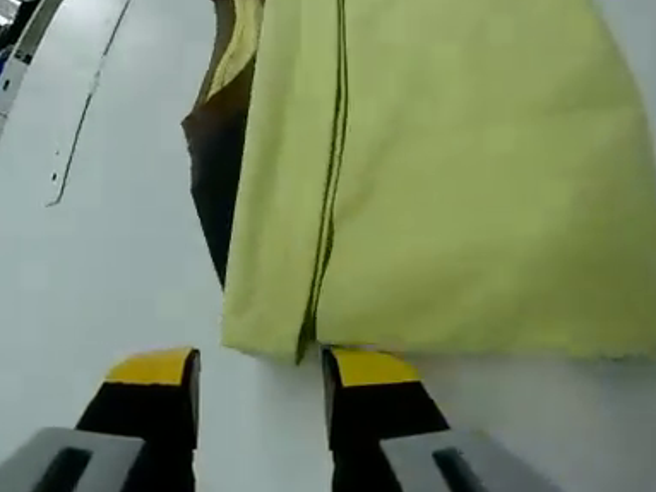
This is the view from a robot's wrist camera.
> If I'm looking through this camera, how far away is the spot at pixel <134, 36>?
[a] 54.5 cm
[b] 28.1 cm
b
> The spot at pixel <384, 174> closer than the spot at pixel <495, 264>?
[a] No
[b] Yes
a
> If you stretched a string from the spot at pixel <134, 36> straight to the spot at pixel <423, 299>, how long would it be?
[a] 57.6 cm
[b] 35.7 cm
b
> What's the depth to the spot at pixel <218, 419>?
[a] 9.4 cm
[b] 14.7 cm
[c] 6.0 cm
b
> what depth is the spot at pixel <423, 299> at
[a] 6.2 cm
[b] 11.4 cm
b
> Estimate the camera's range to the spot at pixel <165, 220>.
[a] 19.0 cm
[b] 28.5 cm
a
